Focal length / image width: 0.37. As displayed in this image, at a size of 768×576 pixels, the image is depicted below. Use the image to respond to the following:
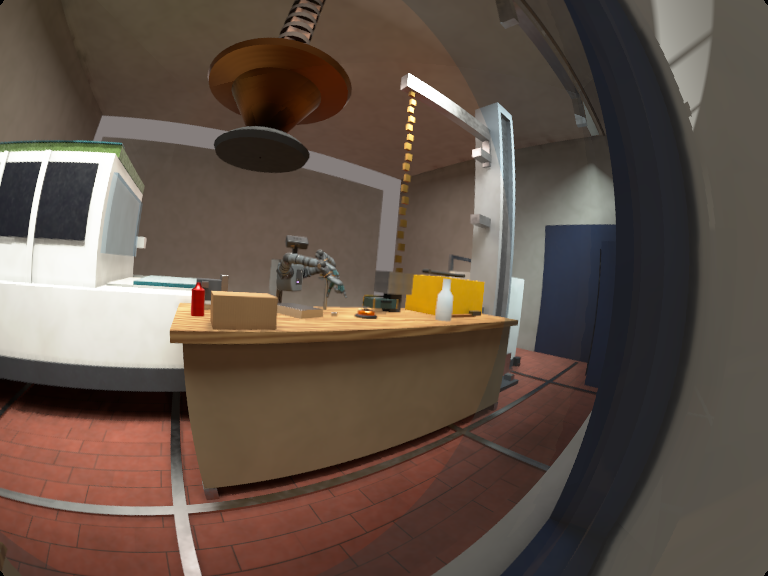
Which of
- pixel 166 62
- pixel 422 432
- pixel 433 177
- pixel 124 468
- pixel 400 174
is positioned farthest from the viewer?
pixel 400 174

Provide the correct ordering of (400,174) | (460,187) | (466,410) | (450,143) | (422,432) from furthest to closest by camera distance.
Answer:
(400,174), (460,187), (450,143), (466,410), (422,432)

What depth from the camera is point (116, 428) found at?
3.871ft

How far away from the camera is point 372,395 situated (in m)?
1.542

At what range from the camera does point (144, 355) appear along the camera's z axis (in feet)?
4.461

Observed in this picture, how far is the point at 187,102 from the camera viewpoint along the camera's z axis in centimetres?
398.0

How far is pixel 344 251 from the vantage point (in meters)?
9.392

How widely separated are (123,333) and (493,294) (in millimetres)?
3315

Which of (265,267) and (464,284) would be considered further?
(265,267)

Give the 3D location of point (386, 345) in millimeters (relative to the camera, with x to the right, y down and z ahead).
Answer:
(14, 319, 1573)

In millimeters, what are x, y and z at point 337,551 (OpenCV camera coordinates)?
(-198, 1120, 846)

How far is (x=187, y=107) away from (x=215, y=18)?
9.253 ft

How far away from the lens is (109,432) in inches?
43.50

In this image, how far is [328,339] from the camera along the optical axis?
129.4 centimetres

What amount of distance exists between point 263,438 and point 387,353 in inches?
31.90

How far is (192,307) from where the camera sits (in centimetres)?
118.1

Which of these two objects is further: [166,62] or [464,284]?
[166,62]

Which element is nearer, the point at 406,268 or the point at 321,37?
the point at 321,37

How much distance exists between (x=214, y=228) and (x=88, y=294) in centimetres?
656.4

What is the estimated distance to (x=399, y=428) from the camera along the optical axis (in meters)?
1.699

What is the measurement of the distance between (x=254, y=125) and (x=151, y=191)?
22.653 ft

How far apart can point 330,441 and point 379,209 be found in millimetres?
9455

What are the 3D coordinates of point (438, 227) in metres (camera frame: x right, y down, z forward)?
(1.448, -1.607, 7.426)
